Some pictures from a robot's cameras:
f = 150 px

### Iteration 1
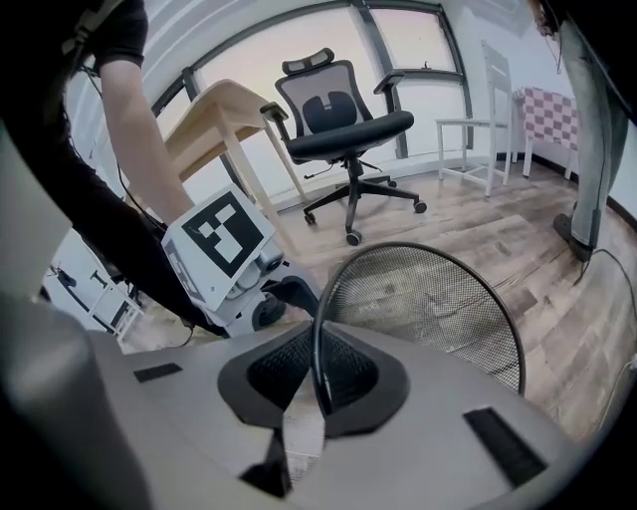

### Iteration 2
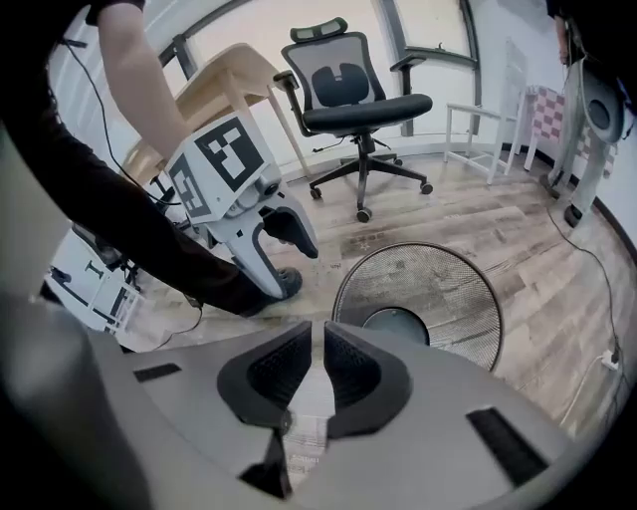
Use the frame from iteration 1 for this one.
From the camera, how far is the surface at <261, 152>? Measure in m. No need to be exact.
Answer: 1.25 meters.
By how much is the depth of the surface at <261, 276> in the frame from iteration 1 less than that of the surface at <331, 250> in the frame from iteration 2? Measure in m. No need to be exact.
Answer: 0.47 meters.
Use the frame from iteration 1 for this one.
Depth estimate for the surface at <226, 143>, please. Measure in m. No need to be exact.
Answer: 0.44 meters.
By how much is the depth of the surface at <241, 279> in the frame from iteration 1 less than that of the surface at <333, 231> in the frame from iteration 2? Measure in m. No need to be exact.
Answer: 0.56 meters.
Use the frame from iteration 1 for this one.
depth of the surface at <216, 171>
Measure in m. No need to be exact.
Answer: 1.35 meters.
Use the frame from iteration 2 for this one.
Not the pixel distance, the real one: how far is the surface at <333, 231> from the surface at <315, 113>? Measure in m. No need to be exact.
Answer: 0.48 meters.
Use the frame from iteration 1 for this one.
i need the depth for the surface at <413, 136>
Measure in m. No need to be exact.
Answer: 1.10 meters.
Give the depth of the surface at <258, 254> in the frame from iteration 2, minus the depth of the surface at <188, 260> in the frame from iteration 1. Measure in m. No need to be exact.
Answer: 0.07 meters.
